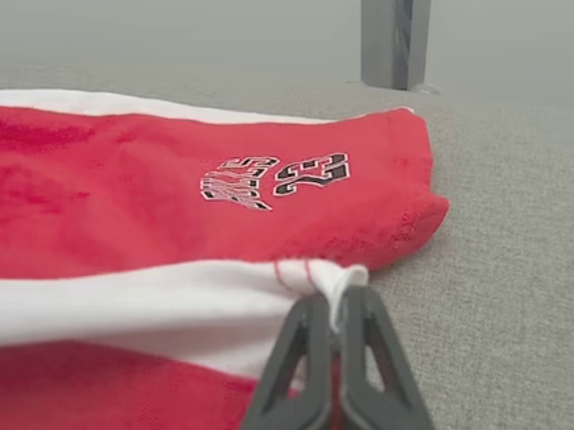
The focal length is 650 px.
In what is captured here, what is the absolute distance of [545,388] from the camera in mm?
195

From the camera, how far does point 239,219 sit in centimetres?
23.2

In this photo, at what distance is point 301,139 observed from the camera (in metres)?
0.293

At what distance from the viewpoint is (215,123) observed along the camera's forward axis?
1.046 feet

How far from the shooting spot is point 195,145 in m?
0.294

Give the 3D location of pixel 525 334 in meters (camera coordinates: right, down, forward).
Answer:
(0.081, 0.041, 0.214)

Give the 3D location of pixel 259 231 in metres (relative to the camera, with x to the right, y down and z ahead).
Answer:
(-0.009, 0.006, 0.225)

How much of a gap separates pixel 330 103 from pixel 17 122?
0.541 feet

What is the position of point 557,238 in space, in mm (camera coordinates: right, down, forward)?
(110, 9, 258)

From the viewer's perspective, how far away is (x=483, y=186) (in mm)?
295

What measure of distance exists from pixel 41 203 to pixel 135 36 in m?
0.564

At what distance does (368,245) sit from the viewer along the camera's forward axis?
229 mm

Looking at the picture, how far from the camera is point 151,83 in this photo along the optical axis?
409mm

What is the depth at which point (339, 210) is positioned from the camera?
0.758 ft
